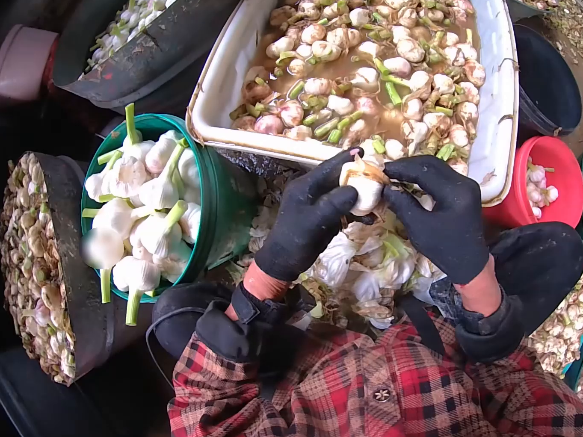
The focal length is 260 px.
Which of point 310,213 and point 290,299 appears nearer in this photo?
point 310,213

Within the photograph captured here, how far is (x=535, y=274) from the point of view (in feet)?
0.773

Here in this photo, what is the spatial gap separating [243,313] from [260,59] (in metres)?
0.458

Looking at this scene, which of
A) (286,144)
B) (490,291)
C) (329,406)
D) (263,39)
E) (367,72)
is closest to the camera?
(490,291)

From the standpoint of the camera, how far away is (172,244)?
0.352 metres

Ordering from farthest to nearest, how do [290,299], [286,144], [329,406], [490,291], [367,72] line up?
[367,72]
[286,144]
[290,299]
[329,406]
[490,291]

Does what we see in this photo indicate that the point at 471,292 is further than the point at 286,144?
No

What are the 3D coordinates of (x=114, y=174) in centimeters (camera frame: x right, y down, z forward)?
(-25.8, -6.5, 31.1)

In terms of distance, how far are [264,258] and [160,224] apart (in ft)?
0.565

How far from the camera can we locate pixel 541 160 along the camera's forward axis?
462 millimetres

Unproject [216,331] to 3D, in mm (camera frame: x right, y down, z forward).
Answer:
(-82, 115, 251)

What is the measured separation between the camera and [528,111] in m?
0.332

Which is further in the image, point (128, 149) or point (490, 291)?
point (128, 149)

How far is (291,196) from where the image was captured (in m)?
0.249

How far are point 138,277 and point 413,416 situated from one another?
0.371 m

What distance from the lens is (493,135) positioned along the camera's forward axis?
30.6 cm

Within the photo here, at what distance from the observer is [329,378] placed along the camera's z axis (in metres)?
0.237

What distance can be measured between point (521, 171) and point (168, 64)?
0.731 m

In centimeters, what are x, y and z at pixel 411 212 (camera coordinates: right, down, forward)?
(10.3, -0.6, 21.1)

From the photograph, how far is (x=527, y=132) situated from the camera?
395 mm

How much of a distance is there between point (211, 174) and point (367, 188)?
0.767ft

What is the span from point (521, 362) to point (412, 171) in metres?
0.245

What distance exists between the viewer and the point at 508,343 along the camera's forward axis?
18.4 cm
